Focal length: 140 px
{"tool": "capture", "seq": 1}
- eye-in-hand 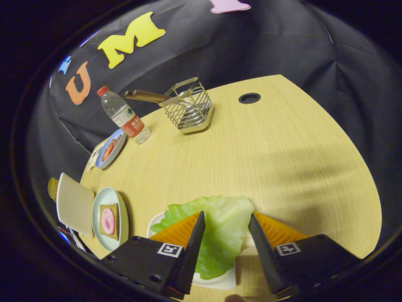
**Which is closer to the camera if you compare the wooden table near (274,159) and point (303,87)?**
the wooden table near (274,159)

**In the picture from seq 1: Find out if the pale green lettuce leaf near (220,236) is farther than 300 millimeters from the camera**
no

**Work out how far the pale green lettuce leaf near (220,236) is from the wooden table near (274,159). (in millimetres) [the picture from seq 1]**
136 millimeters

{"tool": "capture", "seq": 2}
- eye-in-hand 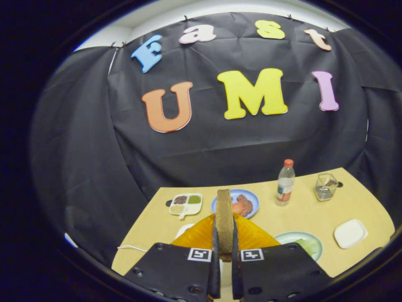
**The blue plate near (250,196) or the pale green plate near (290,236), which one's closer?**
the pale green plate

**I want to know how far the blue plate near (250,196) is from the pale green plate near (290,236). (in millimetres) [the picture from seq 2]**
292 millimeters

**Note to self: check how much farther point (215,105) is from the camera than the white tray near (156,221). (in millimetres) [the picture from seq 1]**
164 millimeters

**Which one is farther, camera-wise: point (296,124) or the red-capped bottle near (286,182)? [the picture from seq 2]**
point (296,124)

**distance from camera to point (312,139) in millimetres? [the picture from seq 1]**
151 millimeters

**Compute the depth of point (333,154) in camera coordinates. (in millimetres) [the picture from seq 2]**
588 millimeters

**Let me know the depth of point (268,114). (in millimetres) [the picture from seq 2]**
649 millimeters

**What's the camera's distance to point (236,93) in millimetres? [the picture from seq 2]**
653 millimeters

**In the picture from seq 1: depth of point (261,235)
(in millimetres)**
79 millimeters

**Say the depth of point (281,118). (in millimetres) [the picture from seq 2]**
635 millimeters

